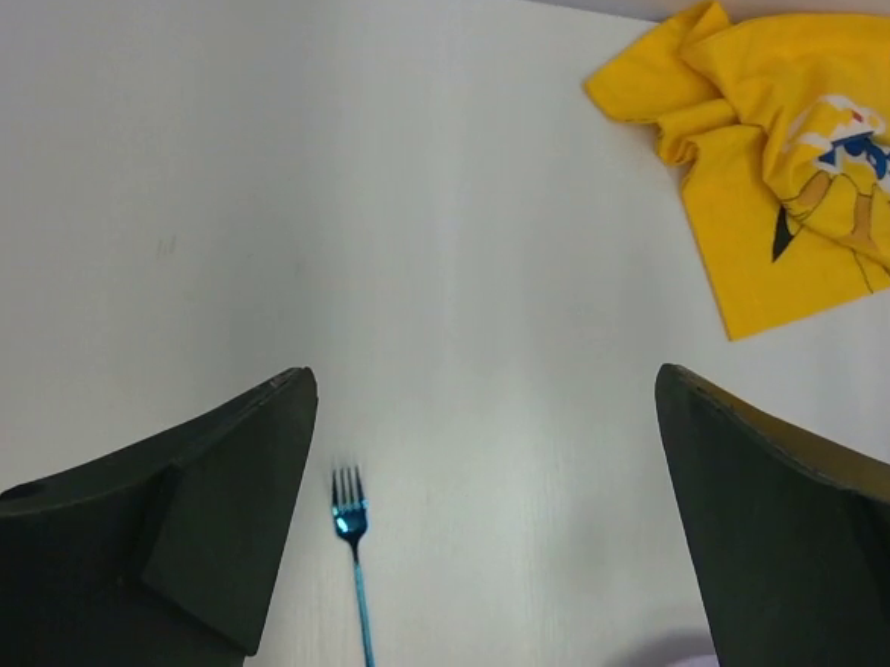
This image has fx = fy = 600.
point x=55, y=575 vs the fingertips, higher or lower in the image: lower
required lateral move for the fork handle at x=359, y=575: left
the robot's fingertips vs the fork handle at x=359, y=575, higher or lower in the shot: higher
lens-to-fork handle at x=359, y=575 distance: 423 mm
